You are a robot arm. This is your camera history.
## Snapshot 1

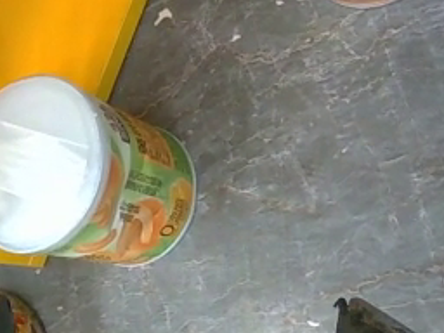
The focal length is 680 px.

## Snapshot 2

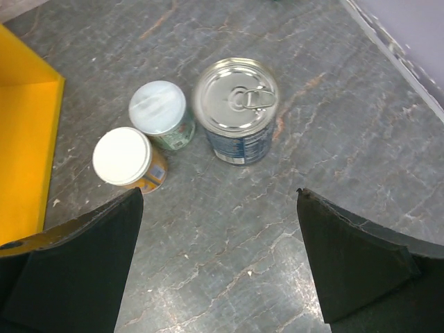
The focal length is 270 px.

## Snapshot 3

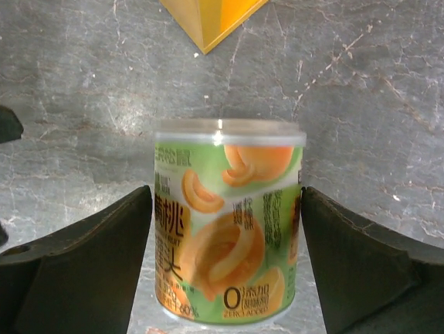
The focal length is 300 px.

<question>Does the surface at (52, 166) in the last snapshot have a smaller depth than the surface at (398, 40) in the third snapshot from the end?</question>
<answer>yes</answer>
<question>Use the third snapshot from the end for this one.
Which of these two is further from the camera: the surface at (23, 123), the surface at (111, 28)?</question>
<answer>the surface at (111, 28)</answer>
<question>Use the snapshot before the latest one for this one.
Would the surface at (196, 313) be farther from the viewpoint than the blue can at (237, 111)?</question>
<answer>yes</answer>
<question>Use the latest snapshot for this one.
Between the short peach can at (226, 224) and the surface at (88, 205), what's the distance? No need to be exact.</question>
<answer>roughly 11 centimetres</answer>
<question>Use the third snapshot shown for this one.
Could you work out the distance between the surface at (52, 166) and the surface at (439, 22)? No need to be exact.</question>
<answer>roughly 26 centimetres</answer>
